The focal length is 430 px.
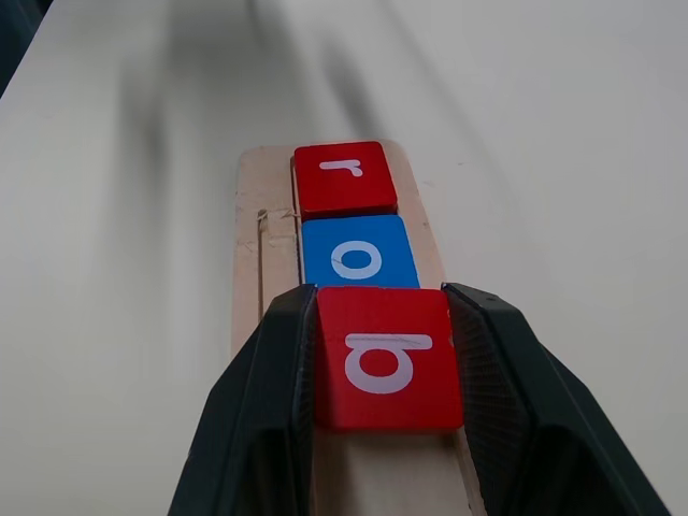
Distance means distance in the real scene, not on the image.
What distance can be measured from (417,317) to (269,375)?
0.132ft

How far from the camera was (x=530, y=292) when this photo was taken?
4.93 inches

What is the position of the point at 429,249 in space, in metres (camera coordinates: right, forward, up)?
(0.025, 0.119, 0.002)

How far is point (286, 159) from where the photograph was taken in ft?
0.44

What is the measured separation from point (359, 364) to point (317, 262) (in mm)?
28

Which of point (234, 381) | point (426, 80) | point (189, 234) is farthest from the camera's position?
point (426, 80)

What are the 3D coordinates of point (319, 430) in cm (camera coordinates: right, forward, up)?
(-0.4, 8.4, -3.5)

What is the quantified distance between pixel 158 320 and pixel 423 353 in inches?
2.89

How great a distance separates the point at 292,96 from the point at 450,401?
0.14 meters

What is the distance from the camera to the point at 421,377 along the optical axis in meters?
0.09

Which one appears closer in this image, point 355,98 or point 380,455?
point 380,455

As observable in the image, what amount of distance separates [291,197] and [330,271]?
34 millimetres

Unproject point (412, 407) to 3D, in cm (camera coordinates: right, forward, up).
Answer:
(1.4, 8.3, -3.0)

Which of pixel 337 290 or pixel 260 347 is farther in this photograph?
pixel 337 290

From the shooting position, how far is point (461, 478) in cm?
8.1

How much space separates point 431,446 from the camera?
86mm

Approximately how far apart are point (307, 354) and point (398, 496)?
33 millimetres

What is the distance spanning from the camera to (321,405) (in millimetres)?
83

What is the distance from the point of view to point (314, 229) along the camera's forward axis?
11.2 cm

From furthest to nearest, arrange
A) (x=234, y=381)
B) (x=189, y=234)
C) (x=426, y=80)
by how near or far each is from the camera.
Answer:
(x=426, y=80) → (x=189, y=234) → (x=234, y=381)

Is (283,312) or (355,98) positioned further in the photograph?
(355,98)

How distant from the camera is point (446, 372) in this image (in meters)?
0.09

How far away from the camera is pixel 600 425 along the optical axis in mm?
61
